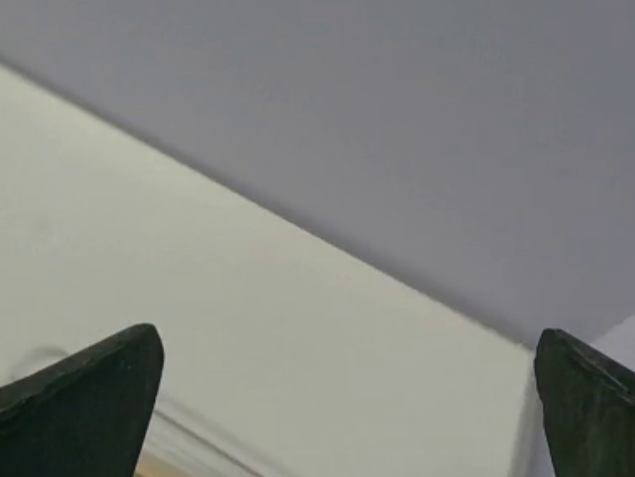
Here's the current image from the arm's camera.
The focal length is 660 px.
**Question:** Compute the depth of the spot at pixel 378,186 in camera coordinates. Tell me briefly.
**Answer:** Looks like 659 mm.

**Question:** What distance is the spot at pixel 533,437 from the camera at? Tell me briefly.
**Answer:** 690 mm or so.

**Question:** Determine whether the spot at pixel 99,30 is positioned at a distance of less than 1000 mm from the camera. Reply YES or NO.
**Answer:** YES

